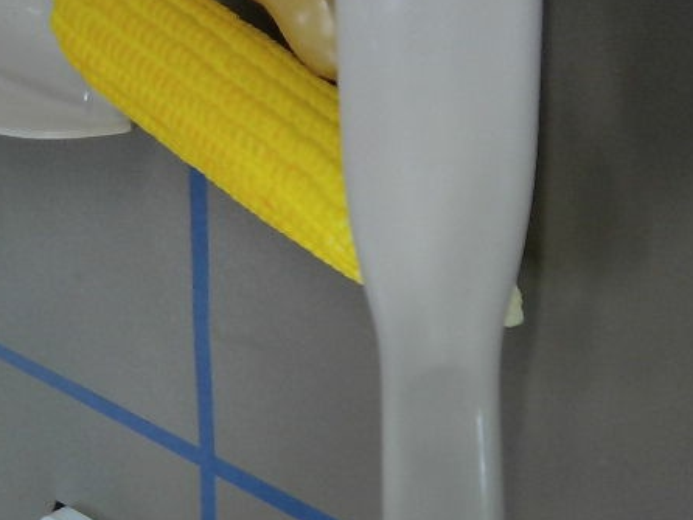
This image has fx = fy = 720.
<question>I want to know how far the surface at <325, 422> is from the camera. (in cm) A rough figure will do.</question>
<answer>28 cm</answer>
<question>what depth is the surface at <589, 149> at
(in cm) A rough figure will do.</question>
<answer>19 cm</answer>
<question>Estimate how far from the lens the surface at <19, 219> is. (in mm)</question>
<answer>388 mm</answer>
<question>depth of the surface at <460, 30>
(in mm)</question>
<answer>122 mm</answer>
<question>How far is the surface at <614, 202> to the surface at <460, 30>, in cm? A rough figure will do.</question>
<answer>9 cm</answer>
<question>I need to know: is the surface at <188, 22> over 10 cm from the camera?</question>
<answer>yep</answer>
